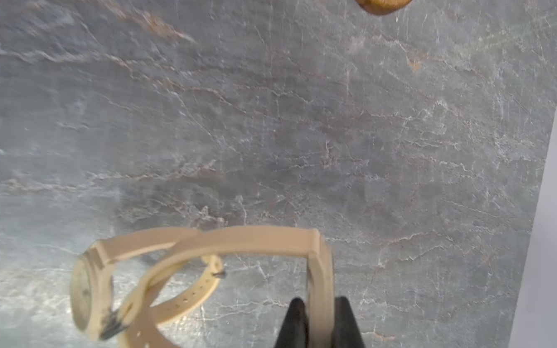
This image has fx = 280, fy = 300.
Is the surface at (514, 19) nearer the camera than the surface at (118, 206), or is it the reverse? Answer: surface at (118, 206)
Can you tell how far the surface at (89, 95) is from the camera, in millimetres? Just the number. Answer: 185
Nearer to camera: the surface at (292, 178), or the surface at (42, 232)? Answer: surface at (42, 232)
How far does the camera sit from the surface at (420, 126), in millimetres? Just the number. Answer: 286
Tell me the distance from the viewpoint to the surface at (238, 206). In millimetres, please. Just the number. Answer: 220
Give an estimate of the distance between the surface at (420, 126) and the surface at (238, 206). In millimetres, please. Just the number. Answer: 210
